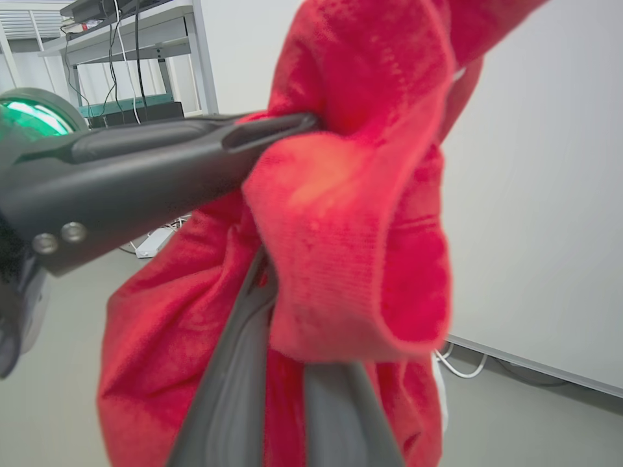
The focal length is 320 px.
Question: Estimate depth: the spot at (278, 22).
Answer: 57 cm

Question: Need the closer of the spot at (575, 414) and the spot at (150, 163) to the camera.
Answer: The spot at (150, 163)

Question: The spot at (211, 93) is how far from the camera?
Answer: 72 cm

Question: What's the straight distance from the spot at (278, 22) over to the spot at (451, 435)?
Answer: 81 cm

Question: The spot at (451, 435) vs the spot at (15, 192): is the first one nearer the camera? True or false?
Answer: False

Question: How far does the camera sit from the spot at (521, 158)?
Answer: 48 cm

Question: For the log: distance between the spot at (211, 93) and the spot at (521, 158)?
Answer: 63 cm

